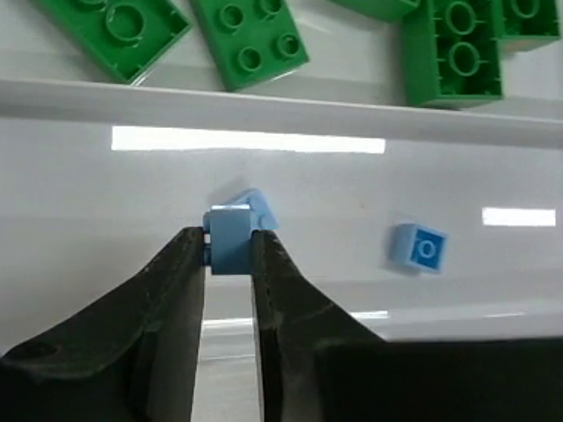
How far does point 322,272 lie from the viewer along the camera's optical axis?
0.728 ft

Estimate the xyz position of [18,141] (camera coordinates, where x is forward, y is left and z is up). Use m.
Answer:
(0.183, 0.084, 0.022)

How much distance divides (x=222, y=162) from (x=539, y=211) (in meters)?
0.14

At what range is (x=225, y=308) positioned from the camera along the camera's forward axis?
20.8 cm

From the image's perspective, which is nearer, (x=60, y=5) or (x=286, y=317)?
(x=286, y=317)

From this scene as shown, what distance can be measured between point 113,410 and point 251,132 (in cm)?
15.8

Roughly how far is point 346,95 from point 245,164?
0.05 meters

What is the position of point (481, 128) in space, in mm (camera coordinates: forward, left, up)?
(234, -79, 33)

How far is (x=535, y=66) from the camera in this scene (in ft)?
0.86

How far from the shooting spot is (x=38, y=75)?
7.24 inches

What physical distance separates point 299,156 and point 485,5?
94mm

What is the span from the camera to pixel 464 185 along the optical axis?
247mm

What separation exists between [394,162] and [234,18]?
3.32 inches

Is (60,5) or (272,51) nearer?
(60,5)

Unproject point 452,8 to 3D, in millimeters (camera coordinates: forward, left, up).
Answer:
(224, -66, 78)

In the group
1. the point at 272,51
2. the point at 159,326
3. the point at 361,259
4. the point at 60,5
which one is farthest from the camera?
the point at 361,259

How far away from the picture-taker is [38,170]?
0.606 ft

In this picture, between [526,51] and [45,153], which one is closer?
[45,153]

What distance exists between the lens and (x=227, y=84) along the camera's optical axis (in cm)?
20.4

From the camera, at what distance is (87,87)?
164 millimetres

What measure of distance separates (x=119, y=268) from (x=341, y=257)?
82 millimetres

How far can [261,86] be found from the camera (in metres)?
0.21

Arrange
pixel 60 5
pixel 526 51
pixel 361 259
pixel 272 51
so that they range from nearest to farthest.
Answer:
pixel 60 5 < pixel 272 51 < pixel 361 259 < pixel 526 51
